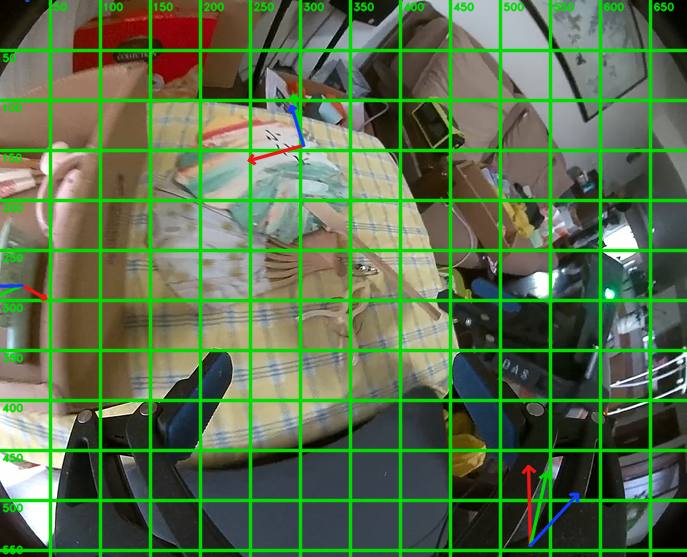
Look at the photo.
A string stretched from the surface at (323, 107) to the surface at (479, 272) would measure 89.0cm.
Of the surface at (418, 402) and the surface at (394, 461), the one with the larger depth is the surface at (418, 402).
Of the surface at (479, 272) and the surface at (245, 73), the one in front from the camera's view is the surface at (245, 73).
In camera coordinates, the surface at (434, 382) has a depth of 30.4cm.
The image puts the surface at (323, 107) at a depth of 63.7cm.
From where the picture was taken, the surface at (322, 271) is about 28.0cm away.
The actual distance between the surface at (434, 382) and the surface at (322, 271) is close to 19.8cm.
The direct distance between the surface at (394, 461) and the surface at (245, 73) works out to 109.8cm.
